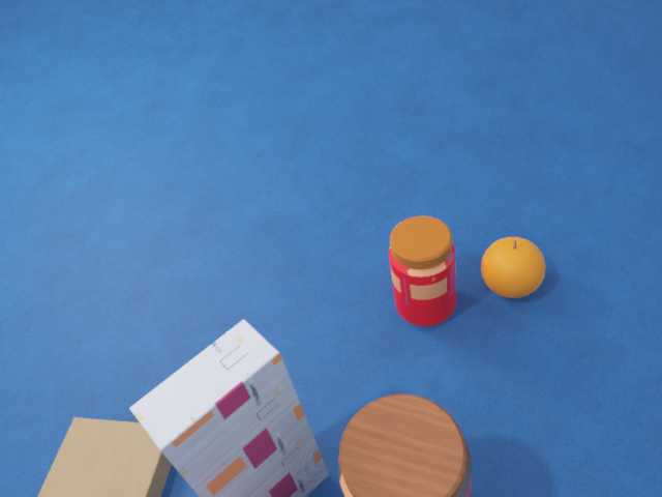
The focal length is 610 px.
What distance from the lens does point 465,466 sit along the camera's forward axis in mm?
371

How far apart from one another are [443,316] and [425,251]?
3.48 inches

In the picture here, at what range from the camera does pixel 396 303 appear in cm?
60.5

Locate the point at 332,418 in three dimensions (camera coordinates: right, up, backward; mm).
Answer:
(1, -153, -553)

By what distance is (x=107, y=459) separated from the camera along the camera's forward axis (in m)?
0.532

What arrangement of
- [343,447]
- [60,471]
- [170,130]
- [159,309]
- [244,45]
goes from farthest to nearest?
[244,45], [170,130], [159,309], [60,471], [343,447]

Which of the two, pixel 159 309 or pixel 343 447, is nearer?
pixel 343 447

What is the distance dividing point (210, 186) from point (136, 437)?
0.359m

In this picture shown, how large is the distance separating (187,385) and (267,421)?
66 millimetres

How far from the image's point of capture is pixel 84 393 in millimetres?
614

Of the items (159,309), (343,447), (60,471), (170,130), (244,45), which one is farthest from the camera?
(244,45)

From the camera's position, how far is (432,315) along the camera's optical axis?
58.4 cm

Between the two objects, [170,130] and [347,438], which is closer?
[347,438]

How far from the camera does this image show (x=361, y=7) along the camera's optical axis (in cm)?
106.6

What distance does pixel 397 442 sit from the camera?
38.0 cm

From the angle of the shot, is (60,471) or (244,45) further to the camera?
(244,45)

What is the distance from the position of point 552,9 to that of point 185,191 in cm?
63.5

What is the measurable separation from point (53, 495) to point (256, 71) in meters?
0.681

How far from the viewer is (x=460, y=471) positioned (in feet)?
1.187

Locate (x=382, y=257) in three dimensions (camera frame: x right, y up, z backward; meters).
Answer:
(0.056, -0.010, -0.673)

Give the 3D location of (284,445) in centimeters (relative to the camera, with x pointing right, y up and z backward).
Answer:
(-3.3, -14.2, -44.2)

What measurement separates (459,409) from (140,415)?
0.289 m

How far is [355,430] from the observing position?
390 mm
